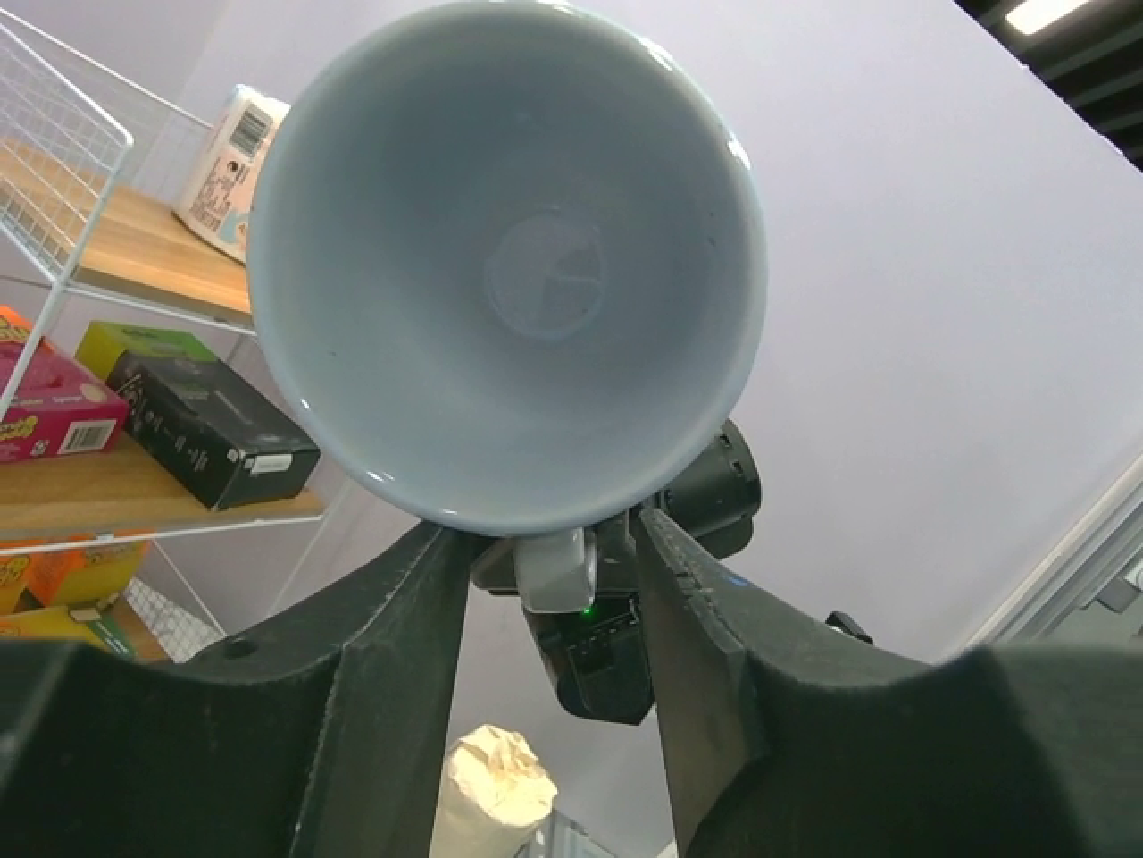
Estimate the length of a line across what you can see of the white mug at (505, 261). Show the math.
Real span ≈ 8.6 cm
Opposite edges: (294, 105), (721, 420)
Apparent span = sqrt((721 - 294)^2 + (420 - 105)^2) = 531 px
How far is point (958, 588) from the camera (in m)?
0.759
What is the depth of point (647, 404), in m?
0.137
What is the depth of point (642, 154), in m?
0.131
